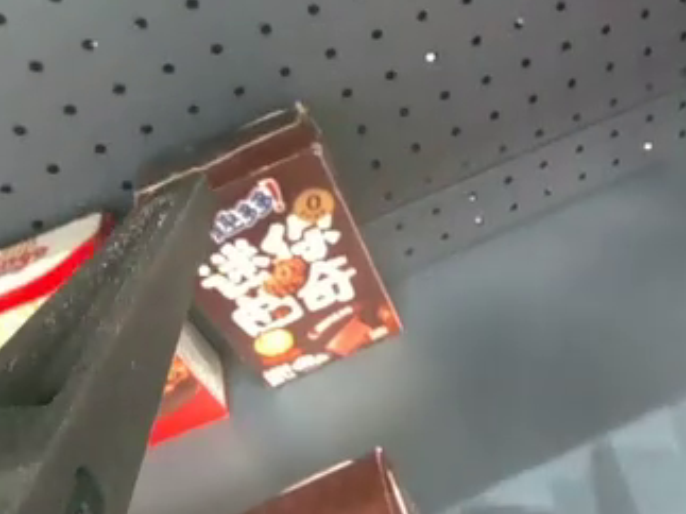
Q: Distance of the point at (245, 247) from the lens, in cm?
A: 35.9 cm.
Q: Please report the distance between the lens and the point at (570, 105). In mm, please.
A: 405 mm.
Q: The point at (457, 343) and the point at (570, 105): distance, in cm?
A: 15.8 cm.
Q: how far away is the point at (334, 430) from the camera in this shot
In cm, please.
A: 40.1 cm.
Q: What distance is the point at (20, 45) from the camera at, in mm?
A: 319 mm.
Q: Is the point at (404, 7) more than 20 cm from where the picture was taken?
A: Yes.
